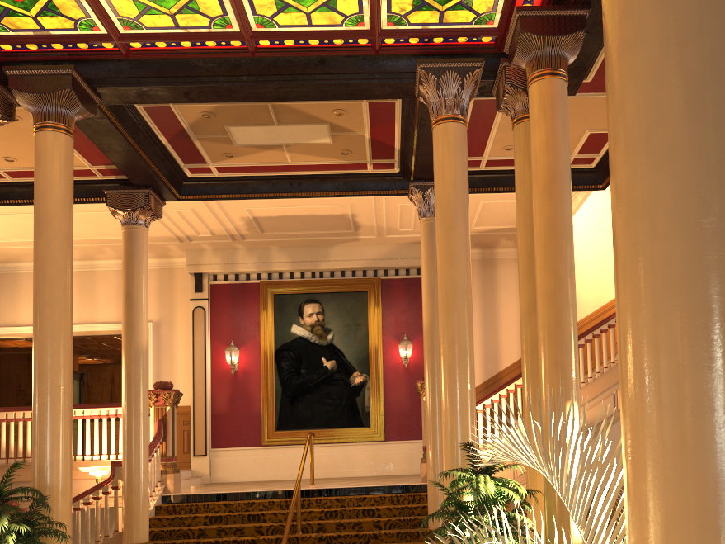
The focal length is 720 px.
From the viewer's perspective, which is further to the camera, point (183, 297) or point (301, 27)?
point (183, 297)

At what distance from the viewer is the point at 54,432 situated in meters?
6.93

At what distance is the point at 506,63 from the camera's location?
7451mm

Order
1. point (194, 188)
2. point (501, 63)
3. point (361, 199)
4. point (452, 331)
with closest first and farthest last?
point (452, 331) < point (501, 63) < point (194, 188) < point (361, 199)

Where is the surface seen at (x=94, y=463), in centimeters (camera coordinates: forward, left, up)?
(1124, 415, -299)

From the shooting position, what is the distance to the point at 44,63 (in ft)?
26.3

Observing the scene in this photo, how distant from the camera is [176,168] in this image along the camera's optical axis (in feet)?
35.4

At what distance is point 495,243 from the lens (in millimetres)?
15344

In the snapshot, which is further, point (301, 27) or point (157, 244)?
point (157, 244)

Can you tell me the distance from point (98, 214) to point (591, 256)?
9.87 meters

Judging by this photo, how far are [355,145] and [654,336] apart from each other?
355 inches

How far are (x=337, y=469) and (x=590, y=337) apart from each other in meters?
6.03

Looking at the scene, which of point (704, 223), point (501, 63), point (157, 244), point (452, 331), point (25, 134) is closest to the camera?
point (704, 223)

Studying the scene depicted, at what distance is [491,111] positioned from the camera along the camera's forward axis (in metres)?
9.26

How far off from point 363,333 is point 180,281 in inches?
161

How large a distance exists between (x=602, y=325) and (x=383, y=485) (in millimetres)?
4367

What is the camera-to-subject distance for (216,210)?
13.0 m

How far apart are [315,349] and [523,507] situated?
31.7ft

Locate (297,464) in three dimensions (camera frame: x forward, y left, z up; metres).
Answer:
(14.58, 1.32, -3.96)

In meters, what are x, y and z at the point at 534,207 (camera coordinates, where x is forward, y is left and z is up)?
(6.51, -1.54, 0.57)

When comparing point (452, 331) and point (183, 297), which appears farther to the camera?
point (183, 297)

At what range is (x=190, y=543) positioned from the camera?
9.57m

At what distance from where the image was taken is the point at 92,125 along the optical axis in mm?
8859
